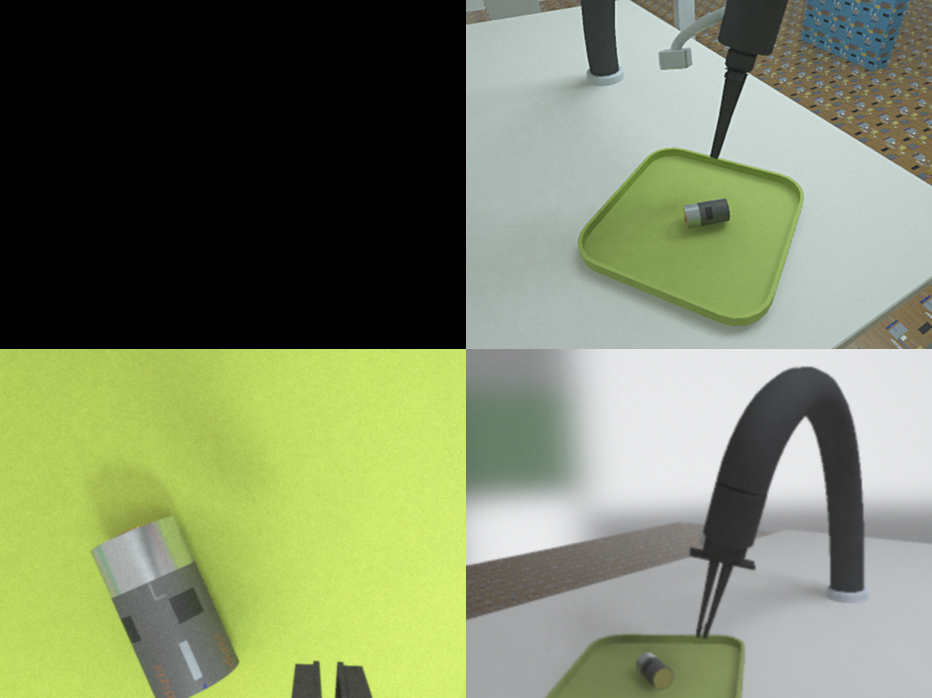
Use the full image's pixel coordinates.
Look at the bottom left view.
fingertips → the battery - 2.8 inches
